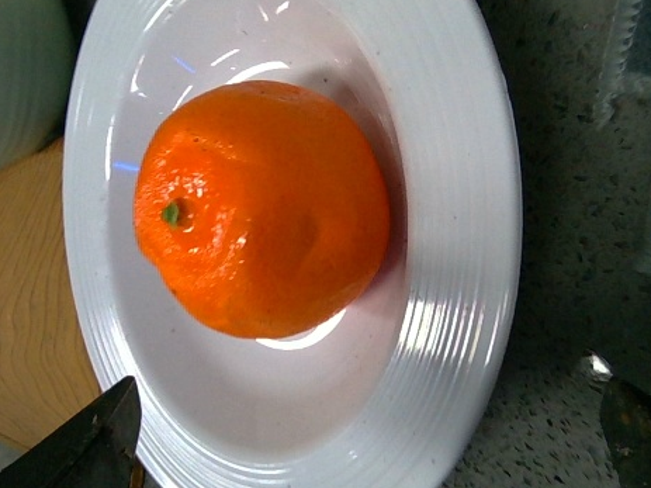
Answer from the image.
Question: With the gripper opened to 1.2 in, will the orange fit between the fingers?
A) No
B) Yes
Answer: A

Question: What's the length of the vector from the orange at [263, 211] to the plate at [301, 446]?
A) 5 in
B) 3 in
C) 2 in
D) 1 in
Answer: B

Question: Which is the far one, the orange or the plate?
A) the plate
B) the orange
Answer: A

